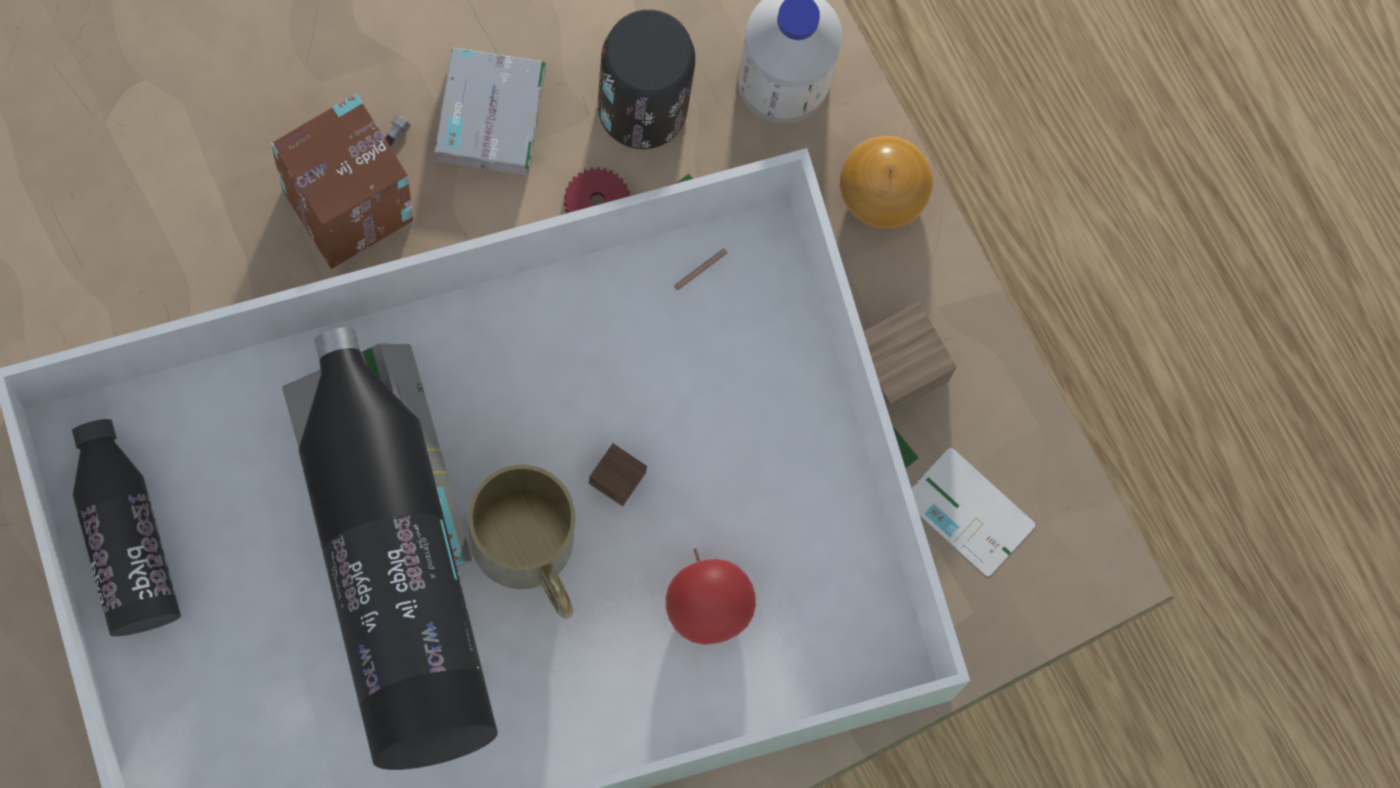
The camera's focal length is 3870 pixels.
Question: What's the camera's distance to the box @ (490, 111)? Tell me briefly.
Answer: Roughly 2.87 meters from the viewpoint.

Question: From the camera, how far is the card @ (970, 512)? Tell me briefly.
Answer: 2.85 meters from the camera.

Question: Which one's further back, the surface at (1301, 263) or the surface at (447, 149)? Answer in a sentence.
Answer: That's the surface at (1301, 263).

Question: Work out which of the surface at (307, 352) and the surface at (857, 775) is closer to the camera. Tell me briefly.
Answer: Looks like the surface at (307, 352).

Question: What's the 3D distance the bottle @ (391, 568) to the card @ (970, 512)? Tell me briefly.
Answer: Estimated: 0.46 meters.

